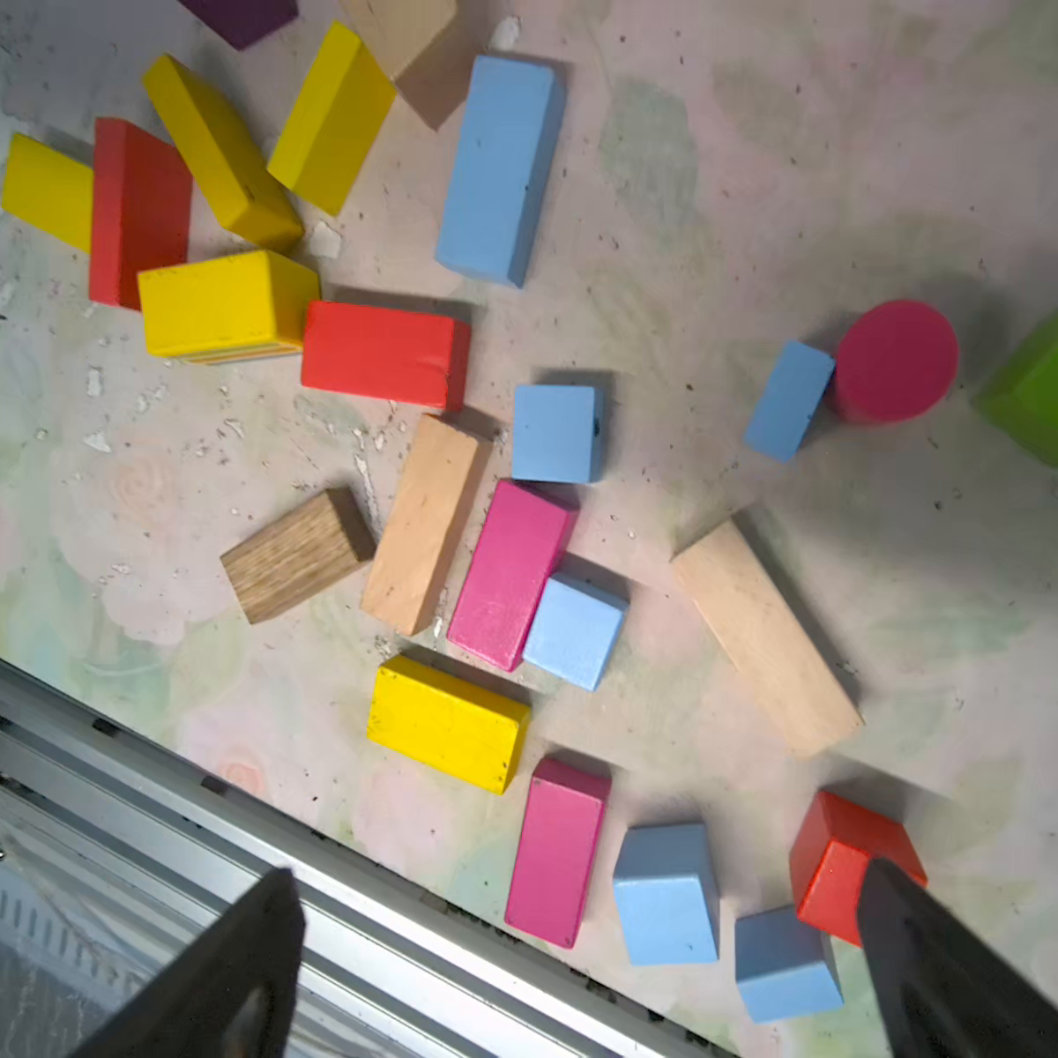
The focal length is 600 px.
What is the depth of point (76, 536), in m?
0.280
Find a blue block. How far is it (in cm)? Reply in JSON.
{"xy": [513, 112], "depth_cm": 19.1}
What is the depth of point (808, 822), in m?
0.205
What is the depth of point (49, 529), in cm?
28.4
